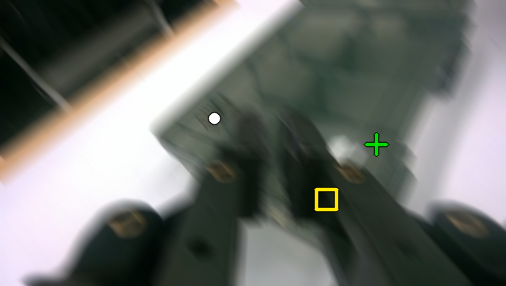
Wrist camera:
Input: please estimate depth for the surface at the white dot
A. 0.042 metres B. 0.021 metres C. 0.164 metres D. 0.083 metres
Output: C
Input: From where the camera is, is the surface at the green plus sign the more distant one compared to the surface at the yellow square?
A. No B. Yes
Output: B
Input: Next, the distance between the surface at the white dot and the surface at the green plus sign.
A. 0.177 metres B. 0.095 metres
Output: B
